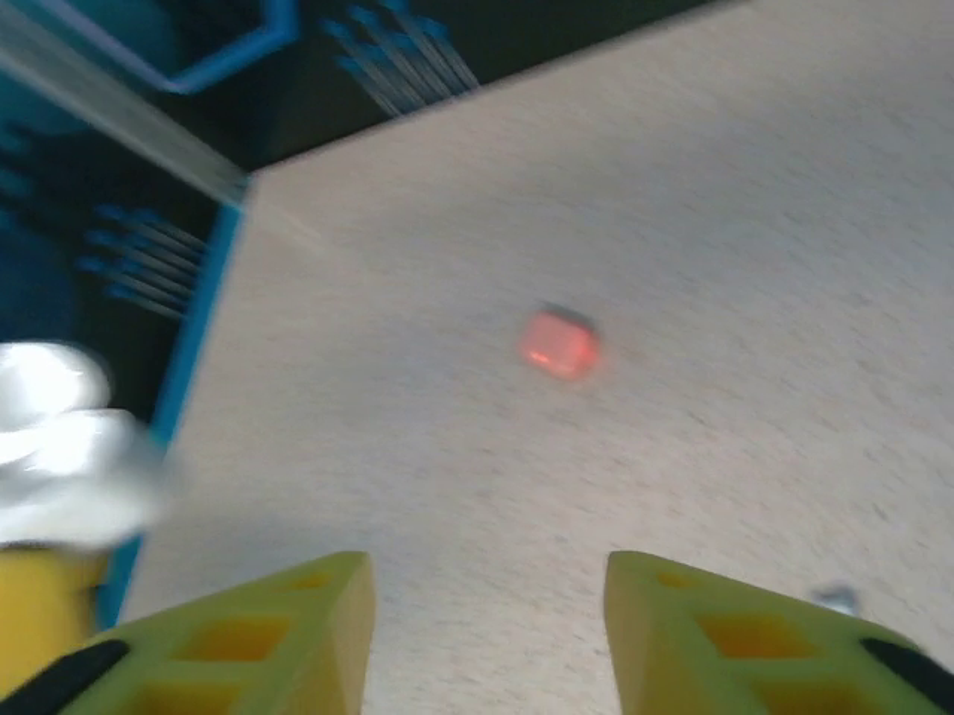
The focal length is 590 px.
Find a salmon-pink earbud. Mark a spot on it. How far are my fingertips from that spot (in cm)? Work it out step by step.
Where the fingertips would meet: at (487, 580), depth ~ 9.3 cm
Salmon-pink earbud: at (561, 343), depth ~ 43.5 cm
Forward = object depth - fingertip depth = 43.5 - 9.3 = 34.2 cm
Right of the fingertips ~ 6.0 cm
Down from the fingertips ~ -5.0 cm
Straight-line distance = sqrt(forward**2 + right**2 + down**2) = sqrt(34.2**2 + 6.0**2 + (-5.0)**2) = 35.1 cm
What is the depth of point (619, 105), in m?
0.511
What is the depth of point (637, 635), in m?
0.075
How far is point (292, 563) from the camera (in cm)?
53.3
